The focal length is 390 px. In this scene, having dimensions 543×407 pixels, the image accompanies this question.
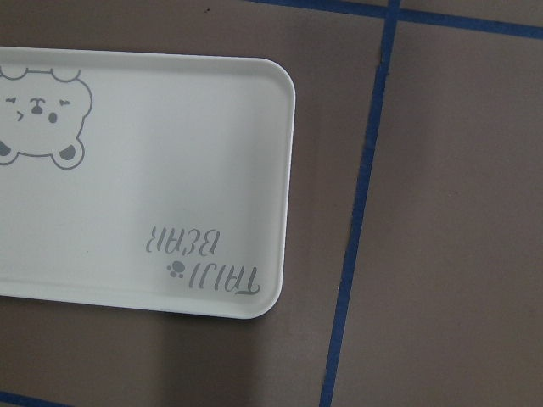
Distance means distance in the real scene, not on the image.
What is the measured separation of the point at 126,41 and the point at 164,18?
39 millimetres

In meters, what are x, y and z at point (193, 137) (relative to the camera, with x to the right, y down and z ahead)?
(-0.070, -0.057, 0.347)

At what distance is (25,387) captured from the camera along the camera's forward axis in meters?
0.36

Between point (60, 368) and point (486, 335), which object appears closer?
point (486, 335)

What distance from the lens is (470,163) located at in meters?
0.33

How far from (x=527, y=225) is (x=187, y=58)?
0.33m

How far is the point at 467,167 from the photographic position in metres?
0.33

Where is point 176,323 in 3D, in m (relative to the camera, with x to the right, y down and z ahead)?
(-0.087, 0.109, 0.352)

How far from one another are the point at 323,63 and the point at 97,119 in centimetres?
20.7

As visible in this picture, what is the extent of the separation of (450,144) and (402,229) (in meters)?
0.08

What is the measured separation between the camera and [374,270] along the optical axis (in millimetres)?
340

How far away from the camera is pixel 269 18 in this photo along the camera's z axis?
34.1 cm

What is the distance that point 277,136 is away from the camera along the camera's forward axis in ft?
1.12

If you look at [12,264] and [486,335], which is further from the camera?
[12,264]

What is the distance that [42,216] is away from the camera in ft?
1.18

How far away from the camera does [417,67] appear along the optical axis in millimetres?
334

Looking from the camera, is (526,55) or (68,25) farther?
(68,25)

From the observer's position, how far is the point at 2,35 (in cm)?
35.7

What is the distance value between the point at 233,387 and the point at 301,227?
155mm

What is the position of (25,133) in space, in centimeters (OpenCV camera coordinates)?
(-22.5, -6.3, 35.7)

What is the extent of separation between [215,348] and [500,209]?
0.28 m
